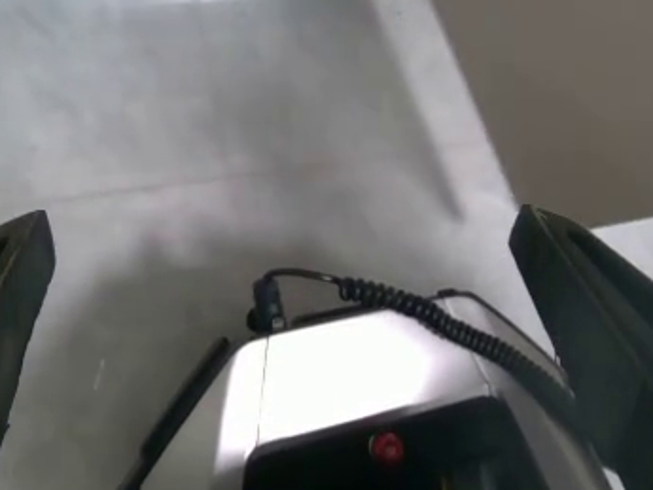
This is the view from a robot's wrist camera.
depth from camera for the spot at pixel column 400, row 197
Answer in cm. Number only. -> 88.1
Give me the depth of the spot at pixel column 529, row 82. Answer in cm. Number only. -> 73.1
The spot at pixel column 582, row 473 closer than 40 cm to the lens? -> no
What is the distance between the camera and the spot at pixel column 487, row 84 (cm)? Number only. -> 78.6
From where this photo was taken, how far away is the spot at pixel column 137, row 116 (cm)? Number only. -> 75.5
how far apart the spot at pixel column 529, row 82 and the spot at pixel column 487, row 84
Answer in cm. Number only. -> 6.4
